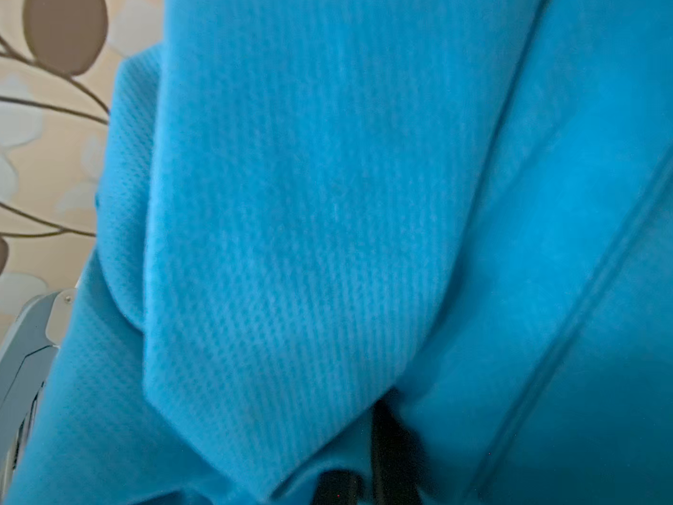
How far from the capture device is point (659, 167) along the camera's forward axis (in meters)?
0.043

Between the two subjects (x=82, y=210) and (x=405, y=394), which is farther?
(x=82, y=210)

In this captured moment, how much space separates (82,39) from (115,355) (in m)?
0.403

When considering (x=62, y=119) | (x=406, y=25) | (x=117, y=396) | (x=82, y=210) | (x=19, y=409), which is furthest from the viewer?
(x=82, y=210)

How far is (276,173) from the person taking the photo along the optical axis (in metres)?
0.055

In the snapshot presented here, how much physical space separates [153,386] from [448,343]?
2.25 inches

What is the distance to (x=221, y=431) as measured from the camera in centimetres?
6.6

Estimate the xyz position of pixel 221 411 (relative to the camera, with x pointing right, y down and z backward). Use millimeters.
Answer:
(-22, 28, -65)

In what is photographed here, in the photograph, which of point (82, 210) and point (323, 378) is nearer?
point (323, 378)

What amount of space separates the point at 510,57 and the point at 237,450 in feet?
0.271

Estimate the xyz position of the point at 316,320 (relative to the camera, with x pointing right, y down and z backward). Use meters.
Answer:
(-0.003, 0.012, -0.060)

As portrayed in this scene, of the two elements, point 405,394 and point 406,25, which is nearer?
point 406,25

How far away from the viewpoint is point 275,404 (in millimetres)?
64

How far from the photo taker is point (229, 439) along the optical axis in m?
0.066

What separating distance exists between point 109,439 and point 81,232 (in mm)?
480

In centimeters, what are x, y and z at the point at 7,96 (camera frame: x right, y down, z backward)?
(-31.6, -14.2, -33.9)

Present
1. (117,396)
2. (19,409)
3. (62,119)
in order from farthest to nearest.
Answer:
1. (62,119)
2. (19,409)
3. (117,396)

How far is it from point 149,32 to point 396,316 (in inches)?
16.96

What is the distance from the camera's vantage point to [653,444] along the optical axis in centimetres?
5.3

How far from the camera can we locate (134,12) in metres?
0.343

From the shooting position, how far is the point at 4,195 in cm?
38.6

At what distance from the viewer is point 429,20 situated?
0.048m

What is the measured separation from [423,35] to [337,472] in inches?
2.96
